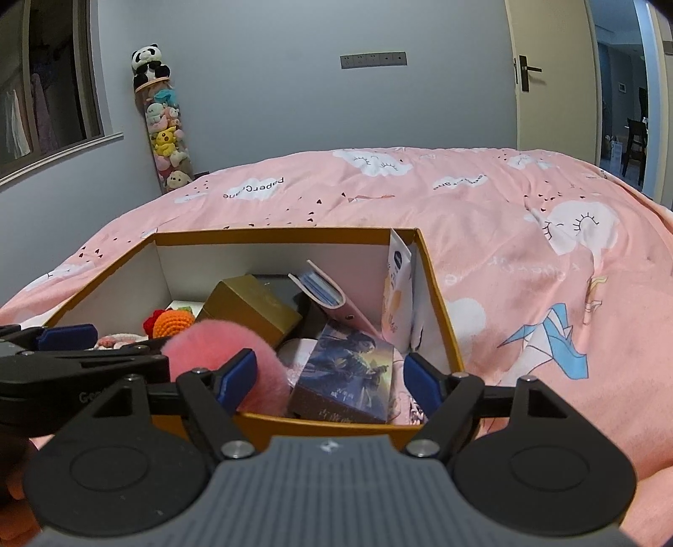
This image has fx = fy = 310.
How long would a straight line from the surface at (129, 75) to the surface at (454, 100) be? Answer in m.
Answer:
2.261 m
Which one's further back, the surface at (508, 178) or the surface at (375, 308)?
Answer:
The surface at (508, 178)
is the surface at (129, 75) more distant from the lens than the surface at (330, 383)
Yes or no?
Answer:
Yes
